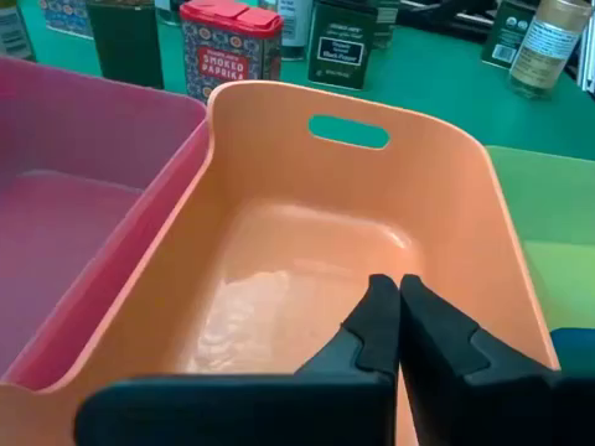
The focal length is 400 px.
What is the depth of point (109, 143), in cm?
21.6
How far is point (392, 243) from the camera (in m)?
0.26
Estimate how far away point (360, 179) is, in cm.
24.5
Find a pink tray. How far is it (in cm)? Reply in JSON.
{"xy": [82, 146], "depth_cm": 22.1}
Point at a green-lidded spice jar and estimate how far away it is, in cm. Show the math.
Position in the image: (335, 63)
Edges: (311, 38), (370, 47)
Size in the image = √((370 - 311)² + (47 - 38)²) = 60 px
Actual size ≈ 5.8 cm
Depth = focal length · actual size / size in the image = 400 · 5.8 / 60 = 38.7 cm
